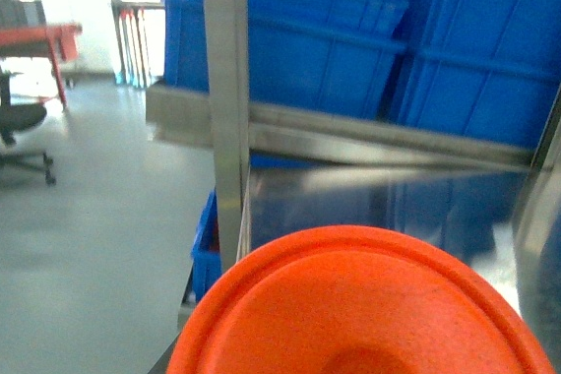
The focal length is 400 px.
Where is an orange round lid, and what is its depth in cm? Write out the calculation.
Pixel: (361, 348)
Endpoints: (179, 336), (533, 336)
Size in pixels = 533 - 179 = 354 px
Real size ≈ 6.8 cm
Depth = focal length × real size / size in pixels = 400 × 6.8 / 354 = 7.7 cm
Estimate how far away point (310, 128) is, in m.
0.754
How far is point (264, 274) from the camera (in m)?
0.081
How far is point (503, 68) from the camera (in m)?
0.728
